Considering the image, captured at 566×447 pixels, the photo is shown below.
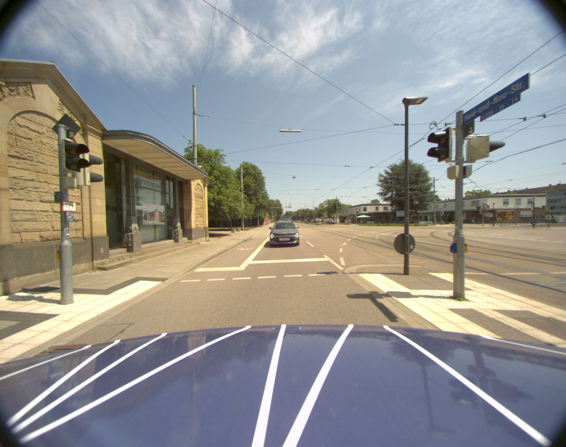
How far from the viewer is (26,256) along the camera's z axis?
446cm

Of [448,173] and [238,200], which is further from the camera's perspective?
[238,200]

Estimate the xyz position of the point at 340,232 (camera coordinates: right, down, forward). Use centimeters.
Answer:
(645, 74, 2255)

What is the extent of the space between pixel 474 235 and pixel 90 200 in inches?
974

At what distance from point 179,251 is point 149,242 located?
1.37 metres

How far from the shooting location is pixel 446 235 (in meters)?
17.0

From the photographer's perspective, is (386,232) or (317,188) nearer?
(386,232)

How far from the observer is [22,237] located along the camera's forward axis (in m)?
4.47

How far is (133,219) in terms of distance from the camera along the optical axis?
25.7 feet

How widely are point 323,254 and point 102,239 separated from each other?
7957mm

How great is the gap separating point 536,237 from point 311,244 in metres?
17.7

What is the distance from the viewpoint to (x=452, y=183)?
3.57 metres

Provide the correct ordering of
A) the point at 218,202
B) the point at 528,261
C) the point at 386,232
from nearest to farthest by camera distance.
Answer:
the point at 528,261, the point at 218,202, the point at 386,232

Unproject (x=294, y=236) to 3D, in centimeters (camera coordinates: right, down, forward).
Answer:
(62, 65, 1248)

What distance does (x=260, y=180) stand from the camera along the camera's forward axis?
4428cm

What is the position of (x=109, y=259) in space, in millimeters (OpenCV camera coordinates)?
(-6045, 1167, 6890)

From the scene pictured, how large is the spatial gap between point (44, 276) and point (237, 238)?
1440cm

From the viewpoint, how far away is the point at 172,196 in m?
12.4

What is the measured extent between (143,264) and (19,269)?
337cm

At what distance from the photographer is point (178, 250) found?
402 inches

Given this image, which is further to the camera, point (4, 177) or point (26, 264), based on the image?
point (26, 264)

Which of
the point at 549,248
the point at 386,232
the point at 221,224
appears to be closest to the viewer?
the point at 549,248

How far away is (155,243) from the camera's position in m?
9.91
